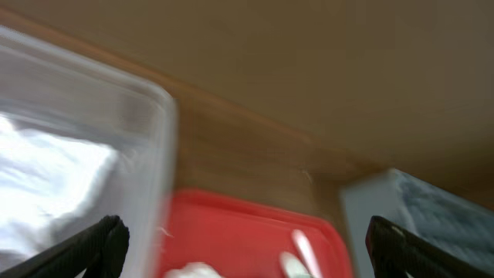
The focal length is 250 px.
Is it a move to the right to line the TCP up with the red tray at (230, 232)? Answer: No.
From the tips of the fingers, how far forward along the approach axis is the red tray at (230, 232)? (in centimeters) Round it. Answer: That'd be 16 centimeters.
